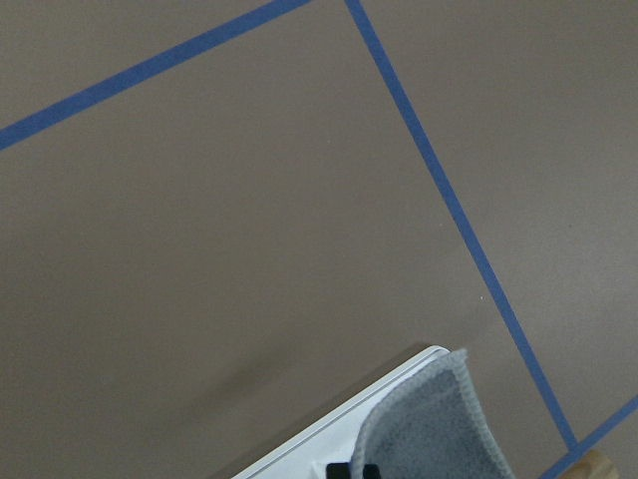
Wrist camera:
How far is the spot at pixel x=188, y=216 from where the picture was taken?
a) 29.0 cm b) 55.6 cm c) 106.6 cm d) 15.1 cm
a
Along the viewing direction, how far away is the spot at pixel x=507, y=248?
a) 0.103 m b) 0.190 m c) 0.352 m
c
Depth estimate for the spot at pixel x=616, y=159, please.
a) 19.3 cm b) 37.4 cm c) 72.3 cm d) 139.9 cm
b
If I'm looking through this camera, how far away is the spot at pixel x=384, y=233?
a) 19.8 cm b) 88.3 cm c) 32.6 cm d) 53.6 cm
c
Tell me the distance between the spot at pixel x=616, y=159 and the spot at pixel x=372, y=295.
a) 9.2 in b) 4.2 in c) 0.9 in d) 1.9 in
a
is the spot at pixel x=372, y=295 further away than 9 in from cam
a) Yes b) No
a
